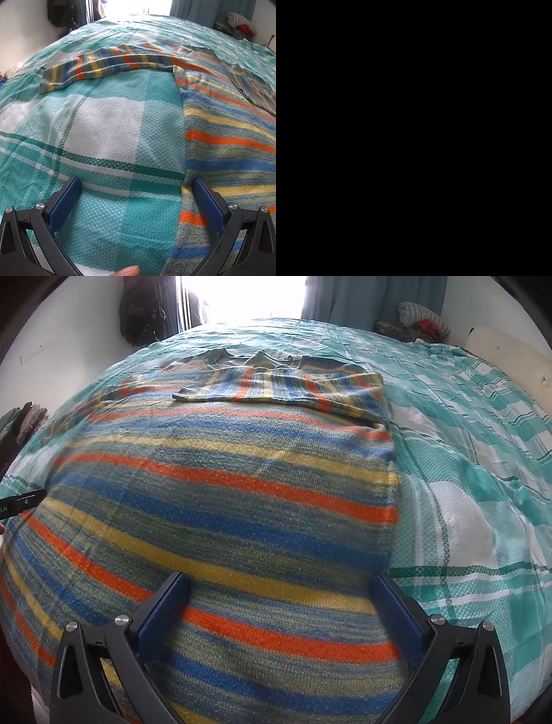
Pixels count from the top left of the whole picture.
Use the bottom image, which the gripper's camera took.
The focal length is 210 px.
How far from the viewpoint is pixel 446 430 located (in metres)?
0.214

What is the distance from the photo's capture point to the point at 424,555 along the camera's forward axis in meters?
0.094

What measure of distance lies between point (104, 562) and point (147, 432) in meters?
0.119

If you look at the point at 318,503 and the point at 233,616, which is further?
the point at 318,503

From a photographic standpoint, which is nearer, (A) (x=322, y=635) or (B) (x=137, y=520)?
(A) (x=322, y=635)

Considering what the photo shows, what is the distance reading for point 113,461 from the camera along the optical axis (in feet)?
0.413

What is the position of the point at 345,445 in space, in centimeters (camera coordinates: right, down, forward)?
(4.7, -4.7, 13.8)

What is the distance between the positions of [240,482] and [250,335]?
64.5 centimetres

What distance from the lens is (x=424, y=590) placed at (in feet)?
0.274

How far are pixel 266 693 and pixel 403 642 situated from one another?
0.188ft

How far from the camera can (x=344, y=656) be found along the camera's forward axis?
68 millimetres

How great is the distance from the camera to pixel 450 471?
0.152m

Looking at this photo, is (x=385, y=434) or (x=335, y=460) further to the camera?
(x=385, y=434)

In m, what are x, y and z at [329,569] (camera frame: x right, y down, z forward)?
(0.023, 0.026, 0.090)

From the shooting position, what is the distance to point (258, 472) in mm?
119

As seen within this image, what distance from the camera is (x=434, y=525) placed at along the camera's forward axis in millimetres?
105

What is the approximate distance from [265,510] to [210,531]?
2.9cm
